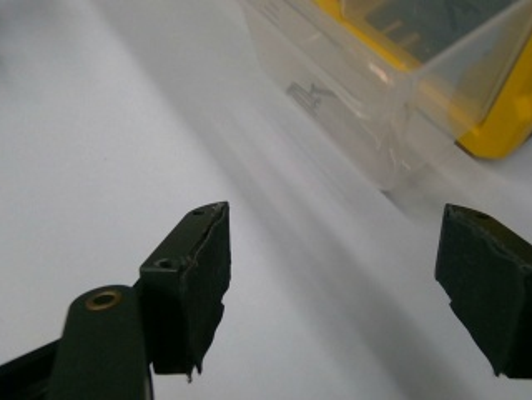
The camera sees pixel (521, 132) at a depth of 0.159 meters.
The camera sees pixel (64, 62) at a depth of 0.307 meters.
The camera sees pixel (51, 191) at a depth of 0.250 meters.
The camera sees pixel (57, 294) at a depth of 0.215 meters.
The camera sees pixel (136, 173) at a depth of 0.240 meters.
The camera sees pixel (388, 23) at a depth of 0.212 meters.
